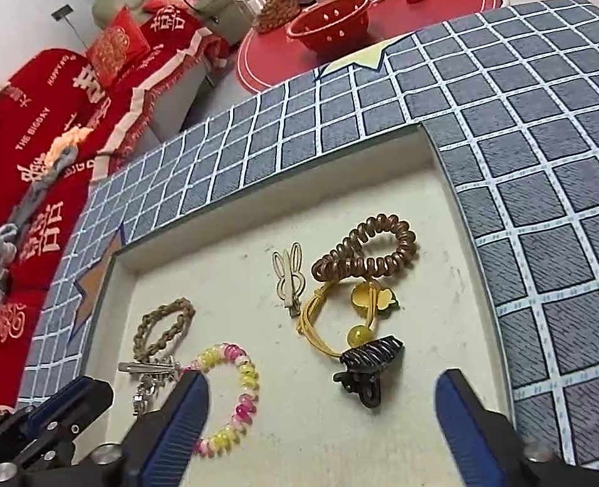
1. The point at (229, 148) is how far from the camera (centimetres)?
Somewhere near 40.3 centimetres.
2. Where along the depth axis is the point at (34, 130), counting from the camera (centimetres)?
151.5 centimetres, roughly.
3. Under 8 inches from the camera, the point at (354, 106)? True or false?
false
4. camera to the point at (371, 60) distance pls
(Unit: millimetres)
It's roughly 377 millimetres from the lens.
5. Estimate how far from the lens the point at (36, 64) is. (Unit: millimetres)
The point at (36, 64) sits about 1662 millimetres away.
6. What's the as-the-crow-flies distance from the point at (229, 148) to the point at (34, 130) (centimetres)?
Best guess: 172.5 centimetres.
